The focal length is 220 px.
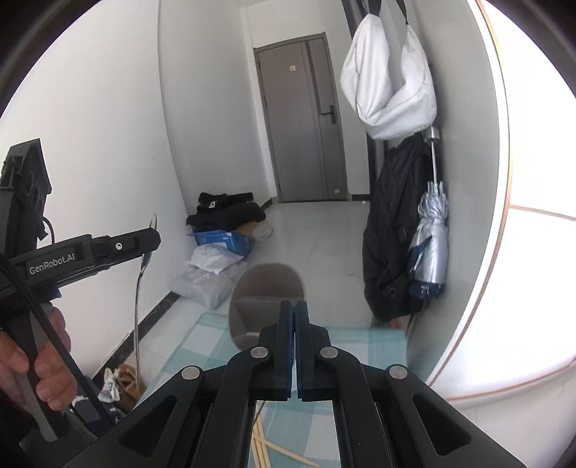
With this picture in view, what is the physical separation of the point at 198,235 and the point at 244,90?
66.16 inches

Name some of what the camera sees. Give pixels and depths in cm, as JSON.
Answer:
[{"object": "teal checked tablecloth", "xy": [360, 346], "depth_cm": 35.7}, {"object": "folded umbrella", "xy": [430, 248], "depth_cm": 35.5}]

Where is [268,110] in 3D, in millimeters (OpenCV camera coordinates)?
(-293, -1594, 2163)

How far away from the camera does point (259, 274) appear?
12.58 inches

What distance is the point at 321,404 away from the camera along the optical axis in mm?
272

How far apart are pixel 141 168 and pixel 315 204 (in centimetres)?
183.7

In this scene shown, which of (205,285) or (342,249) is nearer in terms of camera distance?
(205,285)

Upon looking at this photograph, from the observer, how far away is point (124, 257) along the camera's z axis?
119 mm

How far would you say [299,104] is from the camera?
204.4 cm

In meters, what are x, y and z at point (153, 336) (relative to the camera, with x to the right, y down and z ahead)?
(-0.750, 0.462, 0.956)

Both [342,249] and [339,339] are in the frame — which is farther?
[342,249]

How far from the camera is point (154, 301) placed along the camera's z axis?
1.070 meters

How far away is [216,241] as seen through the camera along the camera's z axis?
1384 millimetres

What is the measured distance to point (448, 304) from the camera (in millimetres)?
345

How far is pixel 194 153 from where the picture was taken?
1.365 metres

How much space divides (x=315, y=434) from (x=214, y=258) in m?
1.187

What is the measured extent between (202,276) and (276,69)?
2289 millimetres

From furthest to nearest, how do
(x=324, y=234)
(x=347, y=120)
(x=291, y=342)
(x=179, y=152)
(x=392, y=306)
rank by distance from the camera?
(x=347, y=120) > (x=324, y=234) > (x=179, y=152) > (x=392, y=306) > (x=291, y=342)
